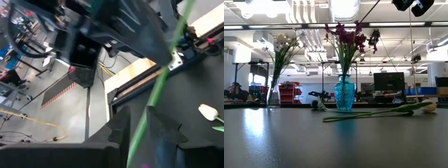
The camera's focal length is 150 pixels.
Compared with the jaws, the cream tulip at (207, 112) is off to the right.
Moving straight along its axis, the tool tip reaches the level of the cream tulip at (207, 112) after 0.26 m.
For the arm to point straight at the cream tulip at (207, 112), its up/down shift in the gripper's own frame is 0.15 m down.
